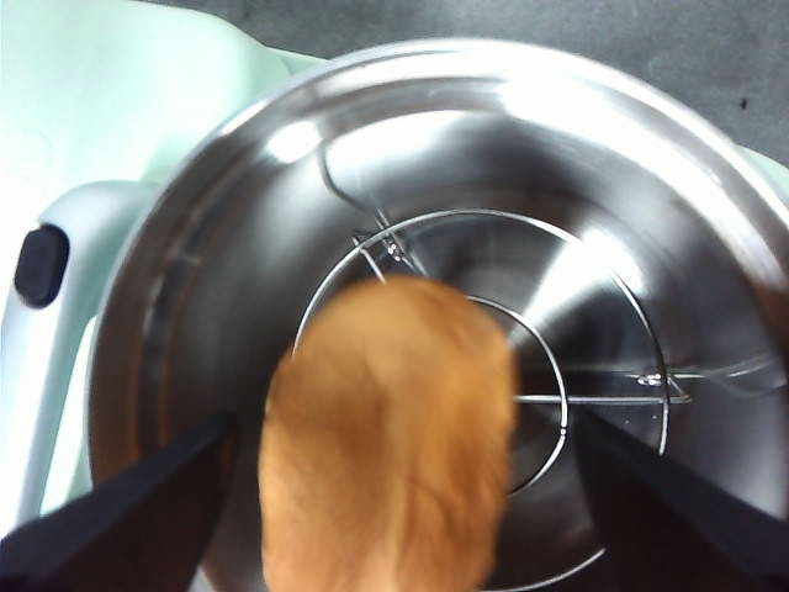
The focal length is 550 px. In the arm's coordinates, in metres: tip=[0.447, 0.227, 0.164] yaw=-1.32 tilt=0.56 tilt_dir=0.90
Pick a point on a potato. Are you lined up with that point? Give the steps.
Potato: pixel (384, 438)
Spot straight below the gripper: (408, 427)
Gap right in the picture ~ 0.000 m
Gap up in the picture ~ 0.000 m
Picture right, in the arm's axes = (cos(yaw), sin(yaw)) = (cos(-1.32), sin(-1.32)) = (0.248, -0.969)
Picture up, in the arm's axes = (-sin(yaw), cos(yaw)) = (0.969, 0.248)
Move = gap right * picture right + gap up * picture up = 0.000 * (0.248, -0.969) + 0.000 * (0.969, 0.248) = (0.000, 0.000) m
Goal = tip + move = (0.447, 0.227) + (0.000, 0.000) = (0.447, 0.227) m
Length of the move = sqrt(0.000**2 + 0.000**2) = 0.000 m
Lined up (within 0.02 m)? 0.000 < 0.02, so yes
